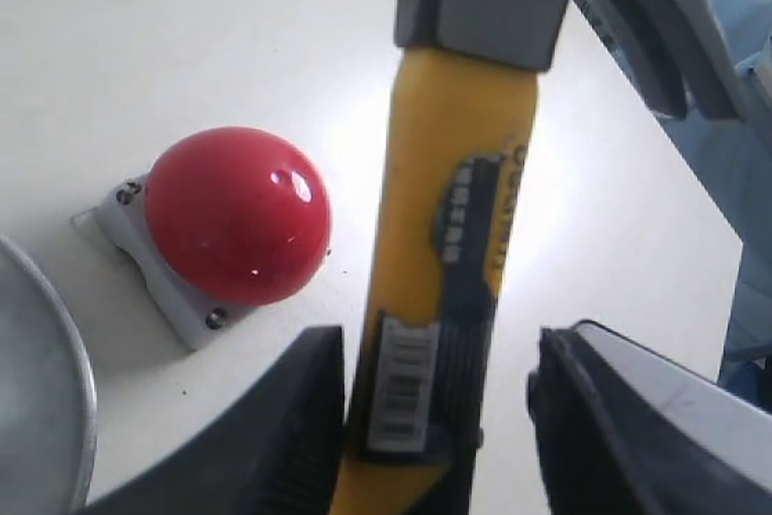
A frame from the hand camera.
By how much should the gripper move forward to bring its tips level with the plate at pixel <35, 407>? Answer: Still 4.4 inches.
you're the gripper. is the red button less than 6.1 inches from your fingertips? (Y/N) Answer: N
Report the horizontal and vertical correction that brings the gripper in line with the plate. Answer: Correction is 6.0 inches left and 3.6 inches down.
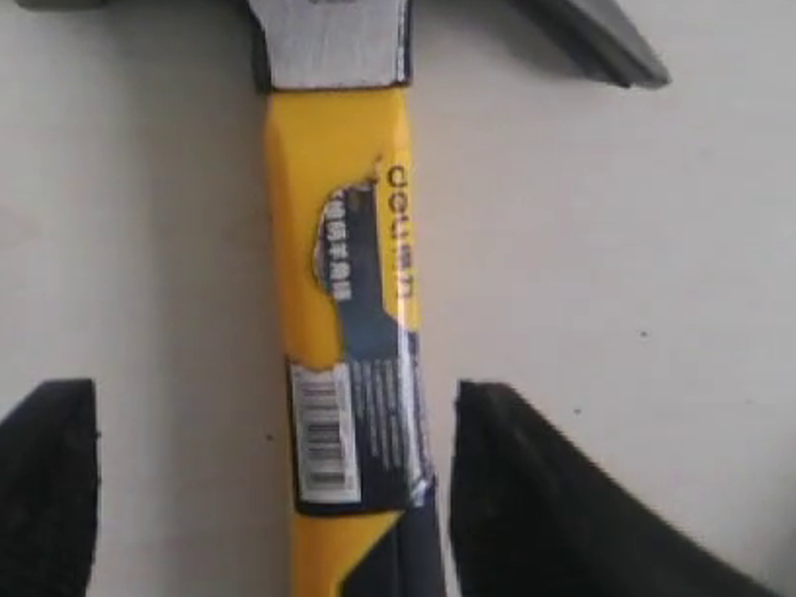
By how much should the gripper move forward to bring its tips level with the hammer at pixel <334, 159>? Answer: Still 1.9 inches.
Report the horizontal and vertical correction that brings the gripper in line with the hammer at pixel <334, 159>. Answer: Correction is 0.3 inches right and 0.9 inches up.
